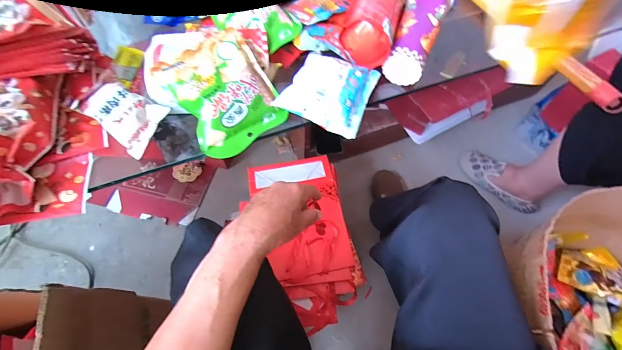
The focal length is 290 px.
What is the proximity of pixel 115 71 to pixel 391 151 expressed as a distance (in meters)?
0.771

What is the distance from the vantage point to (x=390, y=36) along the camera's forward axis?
1.298 feet

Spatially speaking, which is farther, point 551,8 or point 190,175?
point 190,175

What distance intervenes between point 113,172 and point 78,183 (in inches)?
17.04

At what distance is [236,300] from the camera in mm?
262

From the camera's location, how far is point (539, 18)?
0.221 meters

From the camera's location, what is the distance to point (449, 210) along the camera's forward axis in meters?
0.355

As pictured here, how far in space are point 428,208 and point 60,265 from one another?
0.935 meters

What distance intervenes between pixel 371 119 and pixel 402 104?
11.1 cm

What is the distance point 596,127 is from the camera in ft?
1.851

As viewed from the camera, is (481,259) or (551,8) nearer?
(551,8)

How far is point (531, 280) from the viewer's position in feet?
1.325

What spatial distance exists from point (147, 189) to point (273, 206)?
0.713 meters

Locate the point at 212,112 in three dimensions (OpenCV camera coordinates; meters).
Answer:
(-0.130, -0.082, 0.380)

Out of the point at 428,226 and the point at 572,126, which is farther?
the point at 572,126

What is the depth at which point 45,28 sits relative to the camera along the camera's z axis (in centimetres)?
38.3

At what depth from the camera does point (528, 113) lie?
37.89 inches

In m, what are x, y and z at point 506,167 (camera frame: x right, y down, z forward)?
(0.577, -0.022, 0.851)

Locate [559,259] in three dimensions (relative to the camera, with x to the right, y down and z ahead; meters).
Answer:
(0.531, 0.179, 0.616)

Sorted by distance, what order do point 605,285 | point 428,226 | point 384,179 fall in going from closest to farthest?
point 428,226, point 605,285, point 384,179

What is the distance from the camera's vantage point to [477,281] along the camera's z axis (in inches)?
12.78

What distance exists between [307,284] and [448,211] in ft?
1.043

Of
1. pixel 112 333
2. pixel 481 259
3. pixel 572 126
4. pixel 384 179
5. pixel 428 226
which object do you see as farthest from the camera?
pixel 384 179
